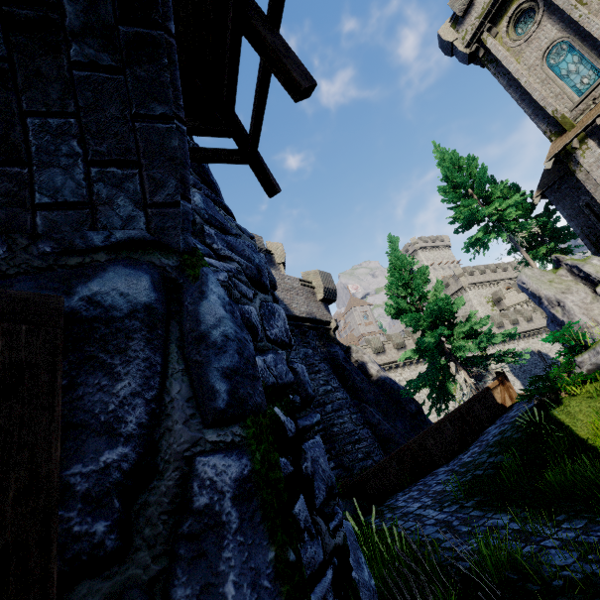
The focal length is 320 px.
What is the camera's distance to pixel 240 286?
231 cm

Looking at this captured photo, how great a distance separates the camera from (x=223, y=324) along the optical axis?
1082mm

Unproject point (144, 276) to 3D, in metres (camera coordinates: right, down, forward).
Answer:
(-0.52, -0.08, 1.06)

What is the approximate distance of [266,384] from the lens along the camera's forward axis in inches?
85.6

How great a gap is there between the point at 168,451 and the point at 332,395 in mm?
14380

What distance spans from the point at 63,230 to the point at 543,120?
2731 centimetres

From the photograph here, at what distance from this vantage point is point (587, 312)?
1633 cm

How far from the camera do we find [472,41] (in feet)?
76.4

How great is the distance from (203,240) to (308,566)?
7.58 ft

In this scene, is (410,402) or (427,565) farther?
(410,402)

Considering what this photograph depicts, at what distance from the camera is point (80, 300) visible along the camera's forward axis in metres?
0.97

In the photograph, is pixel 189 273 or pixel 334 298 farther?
pixel 334 298

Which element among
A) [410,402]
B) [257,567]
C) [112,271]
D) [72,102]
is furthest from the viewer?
[410,402]

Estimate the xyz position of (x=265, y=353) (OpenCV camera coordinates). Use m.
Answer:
(-0.26, 0.40, 2.38)

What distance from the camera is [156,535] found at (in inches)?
29.7

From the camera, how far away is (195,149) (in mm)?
3452

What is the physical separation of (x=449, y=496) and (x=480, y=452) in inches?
108

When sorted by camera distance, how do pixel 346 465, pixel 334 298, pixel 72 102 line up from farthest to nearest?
pixel 334 298 → pixel 346 465 → pixel 72 102

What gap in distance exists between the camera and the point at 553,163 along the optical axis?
19978mm

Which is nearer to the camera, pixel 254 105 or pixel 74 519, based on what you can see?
pixel 74 519

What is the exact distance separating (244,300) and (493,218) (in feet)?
80.5

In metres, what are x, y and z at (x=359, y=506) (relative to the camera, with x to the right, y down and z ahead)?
(1.86, 6.45, 9.85)

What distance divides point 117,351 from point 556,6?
29.2m
